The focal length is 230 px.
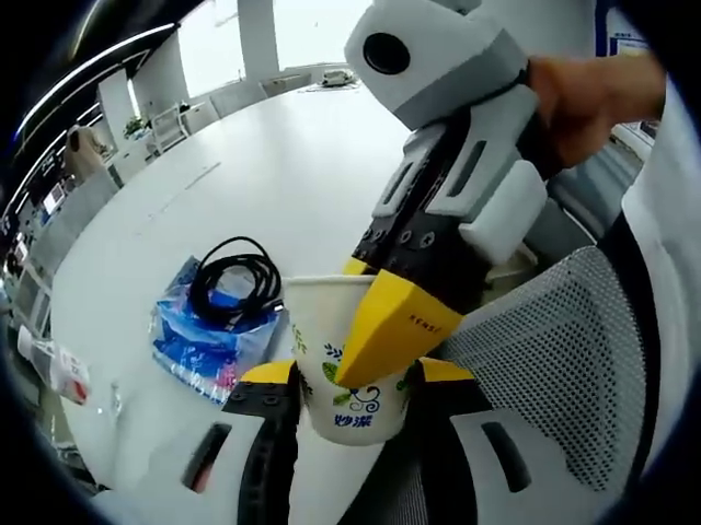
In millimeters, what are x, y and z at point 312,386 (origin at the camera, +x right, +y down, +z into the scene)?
(-21, 59, 95)

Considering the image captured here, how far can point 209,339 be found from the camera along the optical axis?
16.5 centimetres

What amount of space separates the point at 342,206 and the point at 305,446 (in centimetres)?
30.4

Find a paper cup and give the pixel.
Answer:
(321, 328)

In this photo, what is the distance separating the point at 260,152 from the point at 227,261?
1.235ft

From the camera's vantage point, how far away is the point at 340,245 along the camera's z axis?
0.284 m

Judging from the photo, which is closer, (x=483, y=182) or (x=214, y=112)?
(x=483, y=182)

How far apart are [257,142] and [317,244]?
1.534 feet

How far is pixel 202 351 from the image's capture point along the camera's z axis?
6.60 inches

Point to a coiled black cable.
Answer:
(232,282)

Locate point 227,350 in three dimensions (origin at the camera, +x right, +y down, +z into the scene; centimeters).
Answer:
(-10.8, 7.4, 15.9)

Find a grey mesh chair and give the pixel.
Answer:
(581, 361)

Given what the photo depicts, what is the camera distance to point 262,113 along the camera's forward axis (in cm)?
82.6

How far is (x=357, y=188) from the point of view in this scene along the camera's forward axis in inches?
14.32

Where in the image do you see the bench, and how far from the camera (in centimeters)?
(274, 164), 44.1 centimeters

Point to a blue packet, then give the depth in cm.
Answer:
[208,334], 16.8 cm

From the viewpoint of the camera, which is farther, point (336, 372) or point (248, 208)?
point (248, 208)

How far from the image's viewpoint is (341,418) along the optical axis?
8.6cm

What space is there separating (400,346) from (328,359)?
0.033 metres

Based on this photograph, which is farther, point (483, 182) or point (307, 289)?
point (307, 289)

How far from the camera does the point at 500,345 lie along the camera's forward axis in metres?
0.142

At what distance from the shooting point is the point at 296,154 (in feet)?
1.529
